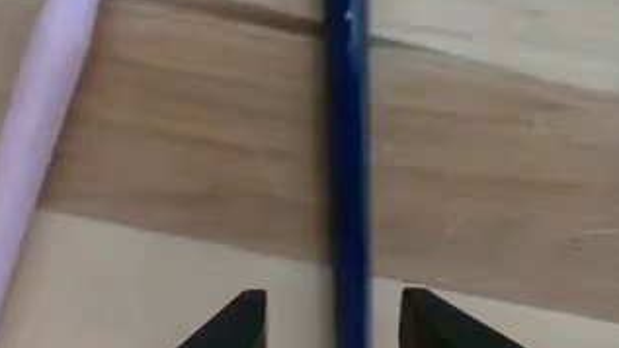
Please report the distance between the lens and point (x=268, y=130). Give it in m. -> 0.116 m
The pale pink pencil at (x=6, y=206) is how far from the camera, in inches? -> 4.5 in
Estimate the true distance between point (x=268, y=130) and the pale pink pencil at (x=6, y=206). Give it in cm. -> 5.0 cm
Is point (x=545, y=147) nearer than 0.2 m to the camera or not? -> yes
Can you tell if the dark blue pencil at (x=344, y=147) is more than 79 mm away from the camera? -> yes
